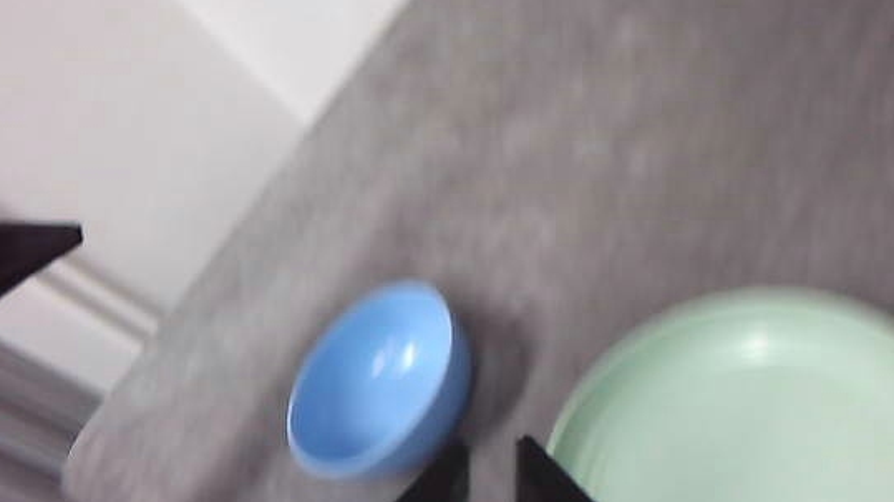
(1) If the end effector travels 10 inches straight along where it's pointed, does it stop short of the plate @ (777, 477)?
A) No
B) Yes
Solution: A
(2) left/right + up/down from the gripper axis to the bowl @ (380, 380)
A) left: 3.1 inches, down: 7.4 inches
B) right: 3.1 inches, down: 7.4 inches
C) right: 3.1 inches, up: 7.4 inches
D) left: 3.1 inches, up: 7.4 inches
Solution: A
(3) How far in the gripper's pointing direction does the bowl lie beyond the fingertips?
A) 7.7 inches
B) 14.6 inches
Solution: B
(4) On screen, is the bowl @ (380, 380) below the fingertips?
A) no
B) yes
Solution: A
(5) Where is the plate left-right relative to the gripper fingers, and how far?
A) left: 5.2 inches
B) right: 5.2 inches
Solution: B
